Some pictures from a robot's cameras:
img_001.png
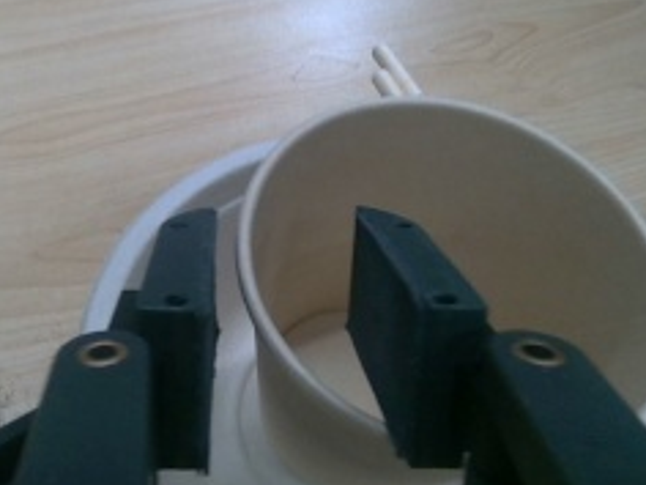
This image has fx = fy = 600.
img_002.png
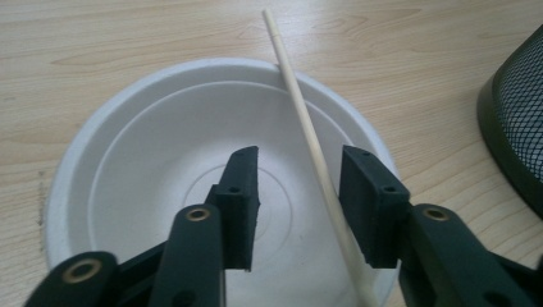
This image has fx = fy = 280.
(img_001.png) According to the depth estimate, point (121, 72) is 23.3 centimeters from the camera.
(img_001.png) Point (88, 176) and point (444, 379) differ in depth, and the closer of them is point (444, 379).
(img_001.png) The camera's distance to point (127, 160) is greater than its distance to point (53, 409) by 14.9 centimeters.
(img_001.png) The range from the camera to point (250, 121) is 23.1 centimeters.
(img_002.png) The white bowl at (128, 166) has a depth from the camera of 12.2 centimeters.
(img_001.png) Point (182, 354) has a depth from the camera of 7.7 centimeters.
